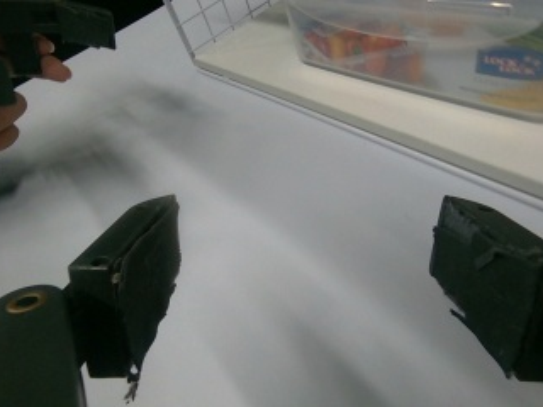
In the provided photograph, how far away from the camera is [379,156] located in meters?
0.217

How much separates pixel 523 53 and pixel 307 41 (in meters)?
0.141

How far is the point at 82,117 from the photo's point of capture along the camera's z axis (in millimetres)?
360

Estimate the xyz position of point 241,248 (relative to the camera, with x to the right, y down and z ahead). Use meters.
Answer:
(-0.016, 0.024, 0.200)

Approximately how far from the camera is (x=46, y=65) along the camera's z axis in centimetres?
25.8

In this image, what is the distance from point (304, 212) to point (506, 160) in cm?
10.2

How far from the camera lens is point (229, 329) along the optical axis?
17.0 cm

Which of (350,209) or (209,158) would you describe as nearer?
(350,209)

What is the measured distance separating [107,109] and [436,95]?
0.293 metres

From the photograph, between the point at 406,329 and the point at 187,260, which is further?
the point at 187,260

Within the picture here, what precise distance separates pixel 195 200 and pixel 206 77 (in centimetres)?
16.0

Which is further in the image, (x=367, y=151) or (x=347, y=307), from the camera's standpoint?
(x=367, y=151)

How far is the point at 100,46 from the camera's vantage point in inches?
9.98

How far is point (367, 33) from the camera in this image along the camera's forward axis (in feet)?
0.713

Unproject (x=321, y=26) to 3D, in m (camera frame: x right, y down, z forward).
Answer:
(0.033, -0.118, 0.244)

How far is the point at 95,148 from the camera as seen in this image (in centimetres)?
31.4

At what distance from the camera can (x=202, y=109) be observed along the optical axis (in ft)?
1.012
